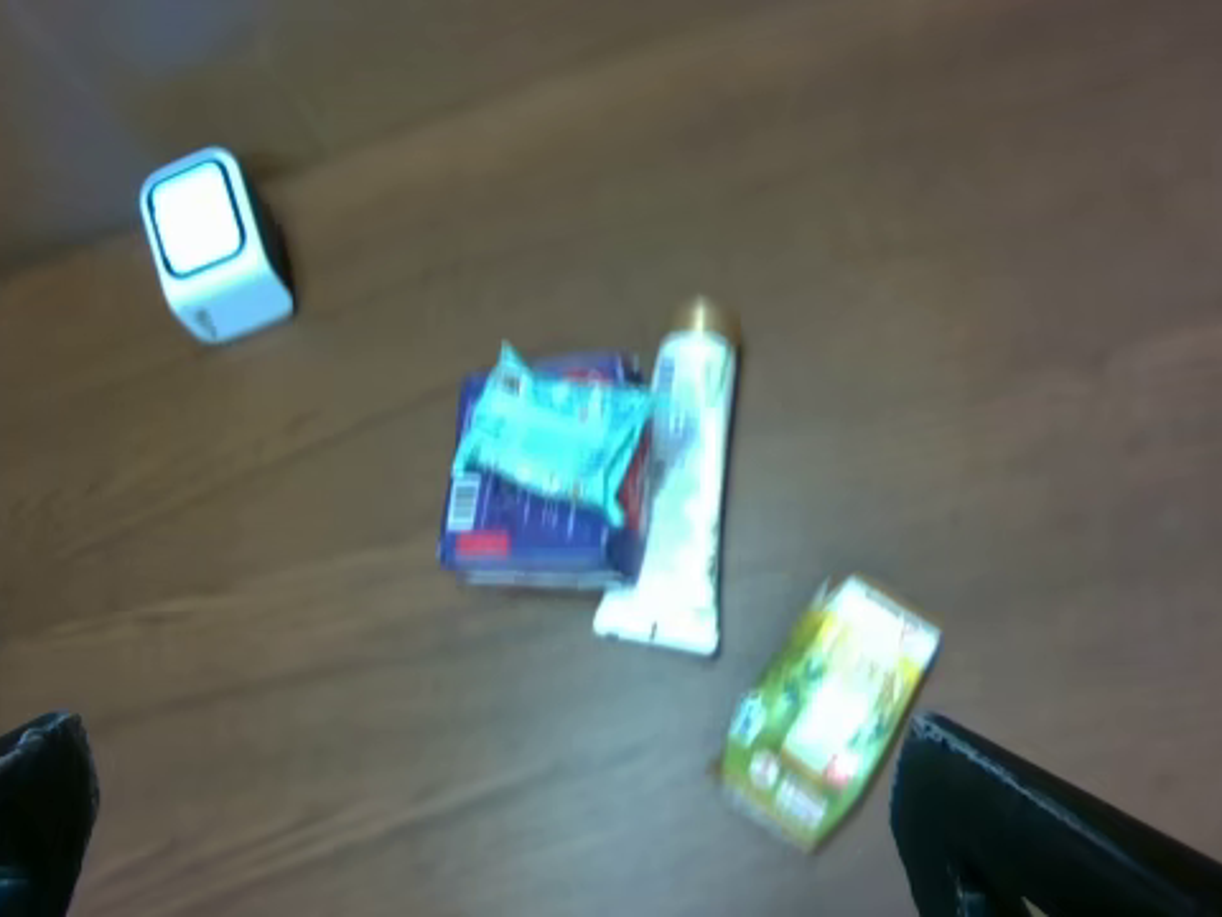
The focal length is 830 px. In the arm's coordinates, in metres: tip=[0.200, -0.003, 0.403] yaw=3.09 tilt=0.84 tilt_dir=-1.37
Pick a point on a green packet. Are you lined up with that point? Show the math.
Green packet: at (828, 701)
Spot straight below the gripper: (688, 778)
Error right in the picture ≈ 0.075 m
Error up in the picture ≈ 0.036 m
Picture right, in the arm's axes = (cos(yaw), sin(yaw)) = (cos(3.09), sin(3.09)) = (-0.999, 0.052)
Picture up, in the arm's axes = (-sin(yaw), cos(yaw)) = (-0.052, -0.999)
Move = error right · picture right + error up · picture up = 0.075 · (-0.999, 0.052) + 0.036 · (-0.052, -0.999) = (-0.077, -0.032) m
New position = tip + move = (0.200, -0.003) + (-0.077, -0.032) = (0.123, -0.035) m
Distance to move = √((-0.077)² + (-0.032)²) = 0.083 m
Lined up (within 0.02 m)? 0.083 ≥ 0.02, so no
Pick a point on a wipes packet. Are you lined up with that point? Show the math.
Wipes packet: at (556, 429)
Spot straight below the gripper: (688, 778)
Error right in the picture ≈ -0.056 m
Error up in the picture ≈ 0.186 m
Picture right, in the arm's axes = (cos(yaw), sin(yaw)) = (cos(3.09), sin(3.09)) = (-0.999, 0.052)
Picture up, in the arm's axes = (-sin(yaw), cos(yaw)) = (-0.052, -0.999)
Move = error right · picture right + error up · picture up = -0.056 · (-0.999, 0.052) + 0.186 · (-0.052, -0.999) = (0.046, -0.189) m
New position = tip + move = (0.200, -0.003) + (0.046, -0.189) = (0.246, -0.192) m
Distance to move = √(0.046² + (-0.189)²) = 0.195 m
Lined up (within 0.02 m)? 0.195 ≥ 0.02, so no
